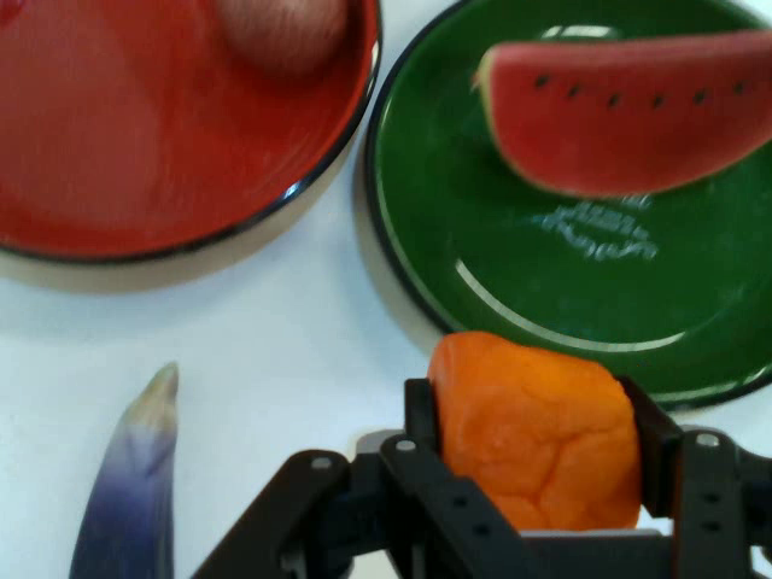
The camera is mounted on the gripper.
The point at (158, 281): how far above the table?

0 mm

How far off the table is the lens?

323 mm

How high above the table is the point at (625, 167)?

30 mm

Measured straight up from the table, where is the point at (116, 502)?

33 mm

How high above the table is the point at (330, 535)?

189 mm

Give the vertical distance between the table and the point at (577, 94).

69 mm

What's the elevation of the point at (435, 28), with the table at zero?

38 mm

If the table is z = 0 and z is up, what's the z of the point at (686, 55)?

78 mm

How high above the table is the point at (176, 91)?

0 mm

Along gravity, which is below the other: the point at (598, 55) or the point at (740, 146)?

the point at (740, 146)

